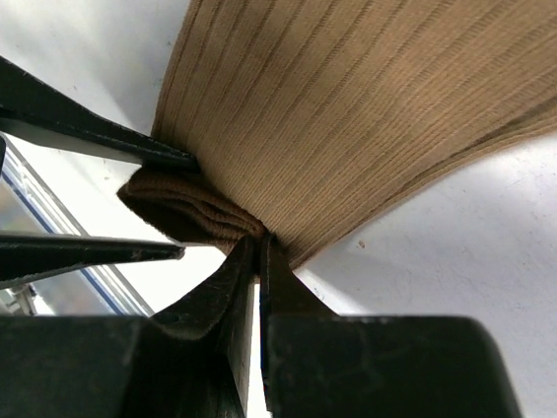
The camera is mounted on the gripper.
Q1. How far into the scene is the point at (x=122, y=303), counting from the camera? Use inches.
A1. 14.1 inches.

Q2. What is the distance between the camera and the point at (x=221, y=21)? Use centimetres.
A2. 10.7 centimetres.

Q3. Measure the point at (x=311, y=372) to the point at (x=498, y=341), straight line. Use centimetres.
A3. 10.3 centimetres.

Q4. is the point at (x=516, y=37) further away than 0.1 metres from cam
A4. No.

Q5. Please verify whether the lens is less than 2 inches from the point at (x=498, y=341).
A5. No.

